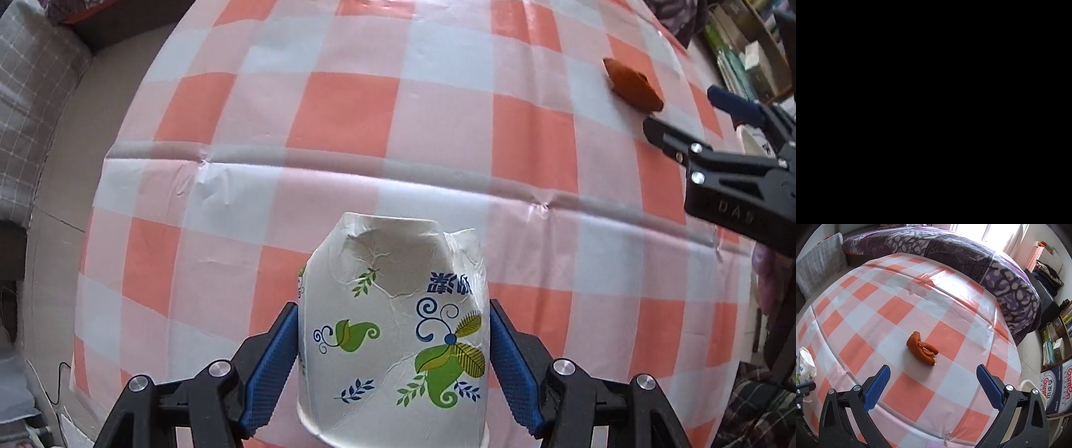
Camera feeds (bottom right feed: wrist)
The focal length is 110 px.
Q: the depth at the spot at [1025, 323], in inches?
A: 11.7 in
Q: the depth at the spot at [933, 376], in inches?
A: 5.9 in
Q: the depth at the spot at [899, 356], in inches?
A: 6.0 in
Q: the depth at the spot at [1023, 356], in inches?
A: 20.9 in
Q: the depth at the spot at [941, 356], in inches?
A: 6.5 in
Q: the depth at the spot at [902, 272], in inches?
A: 9.4 in
